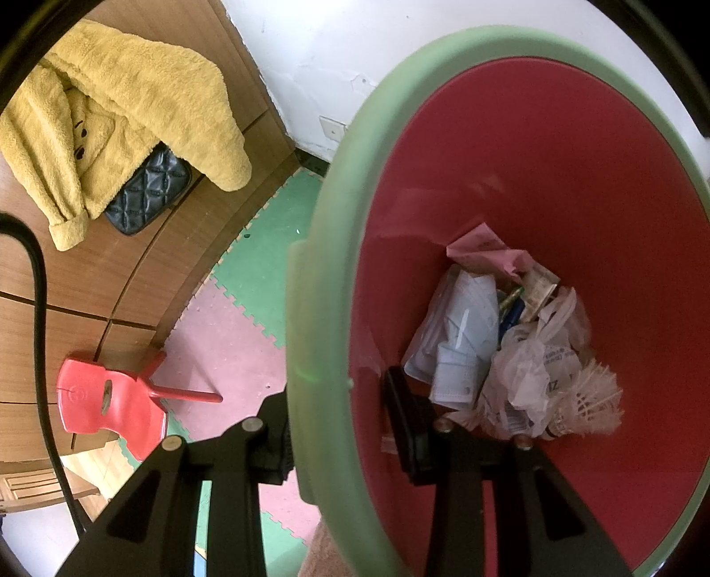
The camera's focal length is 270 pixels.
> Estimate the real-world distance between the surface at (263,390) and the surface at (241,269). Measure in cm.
45.2 centimeters.
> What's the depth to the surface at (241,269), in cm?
98.2 centimeters.
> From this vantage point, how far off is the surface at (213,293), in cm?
98.7 centimeters.
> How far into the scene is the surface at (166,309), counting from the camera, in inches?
33.3 inches.
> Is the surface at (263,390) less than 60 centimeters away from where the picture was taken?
No.
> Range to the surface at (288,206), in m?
0.992 meters.
